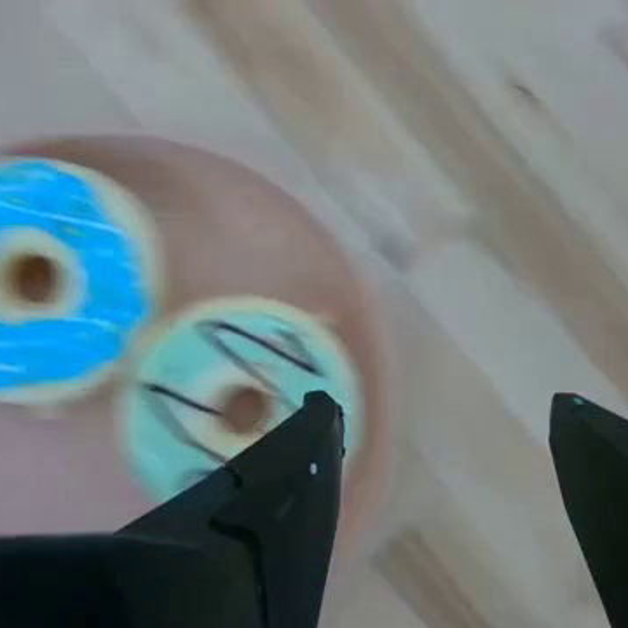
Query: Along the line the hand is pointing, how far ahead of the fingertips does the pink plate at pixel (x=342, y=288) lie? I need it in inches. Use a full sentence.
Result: Only counting the approach direction, the pink plate at pixel (x=342, y=288) is forward of the fingertip plane by 5.0 inches.
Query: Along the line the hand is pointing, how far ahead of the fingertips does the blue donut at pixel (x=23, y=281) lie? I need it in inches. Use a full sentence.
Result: Only counting the approach direction, the blue donut at pixel (x=23, y=281) is forward of the fingertip plane by 3.0 inches.
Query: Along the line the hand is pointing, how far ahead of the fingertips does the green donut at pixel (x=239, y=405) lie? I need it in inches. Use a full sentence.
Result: Only counting the approach direction, the green donut at pixel (x=239, y=405) is forward of the fingertip plane by 2.7 inches.
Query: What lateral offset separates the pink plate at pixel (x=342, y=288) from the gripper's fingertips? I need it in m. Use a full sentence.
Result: The left-right offset of the pink plate at pixel (x=342, y=288) with respect to the end effector is 0.033 metres to the left.
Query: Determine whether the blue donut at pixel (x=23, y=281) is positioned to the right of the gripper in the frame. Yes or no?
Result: no
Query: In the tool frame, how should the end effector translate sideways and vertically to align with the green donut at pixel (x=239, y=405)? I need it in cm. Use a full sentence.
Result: The alignment correction needed for the green donut at pixel (x=239, y=405) in the gripper's own frame is 6.3 centimetres to the left and 3.7 centimetres down.
